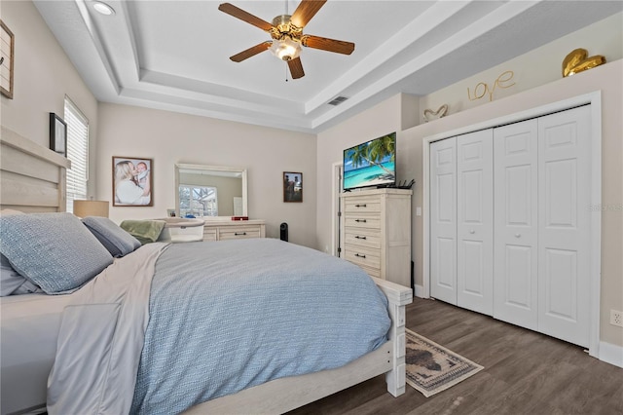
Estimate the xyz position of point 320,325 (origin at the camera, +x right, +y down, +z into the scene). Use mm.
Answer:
(45, 574, 1290)

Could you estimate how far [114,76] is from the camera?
128 inches

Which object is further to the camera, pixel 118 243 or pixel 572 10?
pixel 572 10

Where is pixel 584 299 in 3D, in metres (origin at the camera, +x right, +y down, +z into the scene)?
(2.14, 0.72, 2.09)

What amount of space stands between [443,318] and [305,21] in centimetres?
297

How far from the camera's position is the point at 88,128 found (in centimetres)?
334

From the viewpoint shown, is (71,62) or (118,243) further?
(71,62)

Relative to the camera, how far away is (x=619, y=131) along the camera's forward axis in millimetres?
1914

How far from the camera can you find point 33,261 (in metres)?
1.01

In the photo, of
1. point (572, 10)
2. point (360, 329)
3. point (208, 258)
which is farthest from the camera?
point (572, 10)

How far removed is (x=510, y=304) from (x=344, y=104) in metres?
3.40

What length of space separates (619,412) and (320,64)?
153 inches

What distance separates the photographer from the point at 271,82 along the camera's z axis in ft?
12.8

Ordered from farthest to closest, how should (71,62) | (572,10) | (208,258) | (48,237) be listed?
(71,62), (572,10), (208,258), (48,237)

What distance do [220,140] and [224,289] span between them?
12.9 feet

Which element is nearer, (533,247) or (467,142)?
(533,247)

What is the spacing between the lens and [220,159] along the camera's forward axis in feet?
15.0

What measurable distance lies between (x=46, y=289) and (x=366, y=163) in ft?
10.9

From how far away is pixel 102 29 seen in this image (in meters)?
2.46

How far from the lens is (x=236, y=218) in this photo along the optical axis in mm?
4496

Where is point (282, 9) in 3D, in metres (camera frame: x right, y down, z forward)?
(-0.27, -1.89, 2.53)

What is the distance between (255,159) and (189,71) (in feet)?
5.62

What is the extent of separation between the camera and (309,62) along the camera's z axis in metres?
3.38
